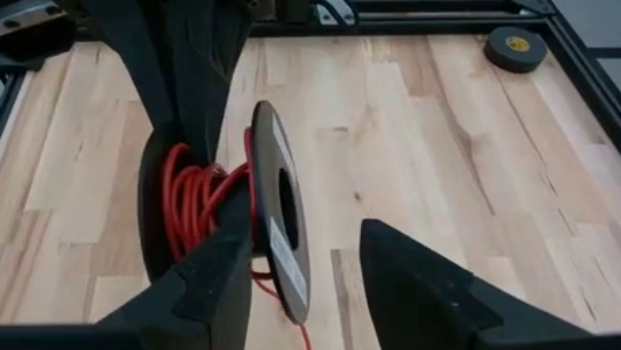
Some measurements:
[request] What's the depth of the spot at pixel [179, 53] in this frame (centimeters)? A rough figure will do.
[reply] About 14 cm.
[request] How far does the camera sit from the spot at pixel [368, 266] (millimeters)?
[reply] About 99 mm.
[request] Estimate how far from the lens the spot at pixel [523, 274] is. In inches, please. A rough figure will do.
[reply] About 18 in.
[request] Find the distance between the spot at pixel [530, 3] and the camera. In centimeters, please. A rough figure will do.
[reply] About 68 cm.
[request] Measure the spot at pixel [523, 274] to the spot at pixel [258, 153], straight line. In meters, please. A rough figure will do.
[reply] About 0.40 m.
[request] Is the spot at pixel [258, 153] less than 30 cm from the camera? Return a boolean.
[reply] True
